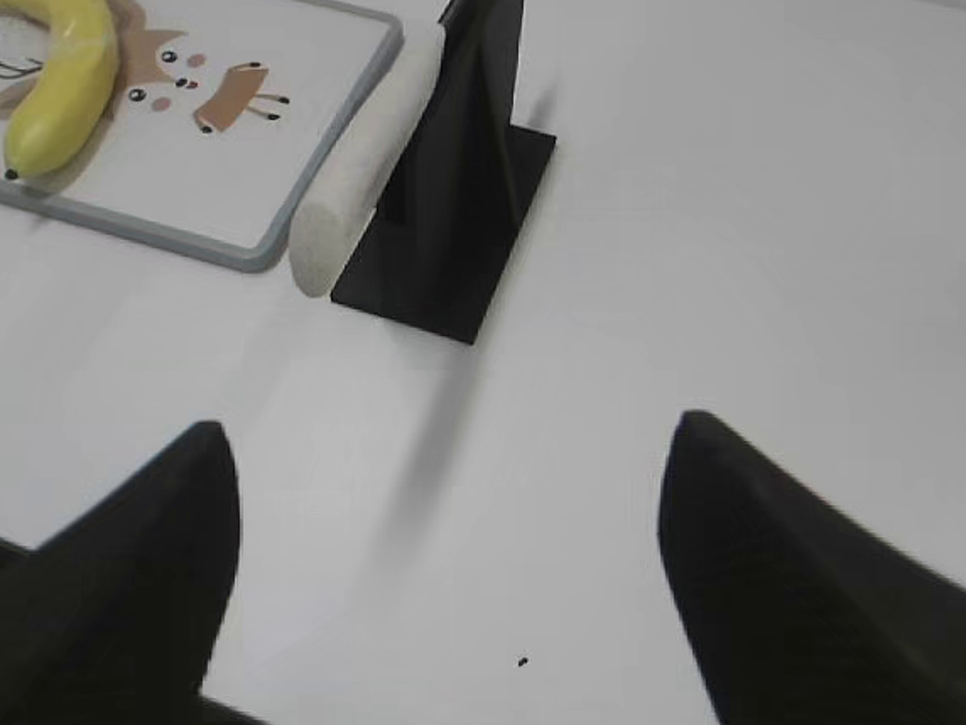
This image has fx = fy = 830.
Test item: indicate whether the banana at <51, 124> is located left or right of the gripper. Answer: left
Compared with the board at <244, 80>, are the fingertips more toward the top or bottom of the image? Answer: bottom
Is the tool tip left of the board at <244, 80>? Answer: nope
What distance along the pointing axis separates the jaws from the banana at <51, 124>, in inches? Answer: 13.5 in
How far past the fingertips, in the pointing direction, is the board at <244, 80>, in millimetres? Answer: 420 mm
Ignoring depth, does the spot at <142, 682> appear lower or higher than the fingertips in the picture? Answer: lower
